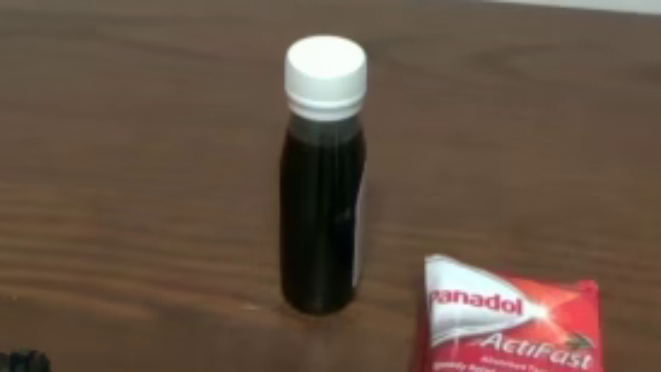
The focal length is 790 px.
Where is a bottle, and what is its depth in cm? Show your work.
Location: (326, 61)
Edge pixels: (281, 175), (363, 175)
Size in the image = 363 - 281 = 82 px
Real size ≈ 3.1 cm
Depth = focal length · real size / size in the image = 790 · 3.1 / 82 = 29.9 cm
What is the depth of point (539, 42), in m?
0.56
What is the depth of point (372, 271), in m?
0.35
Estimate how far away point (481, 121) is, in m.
0.46
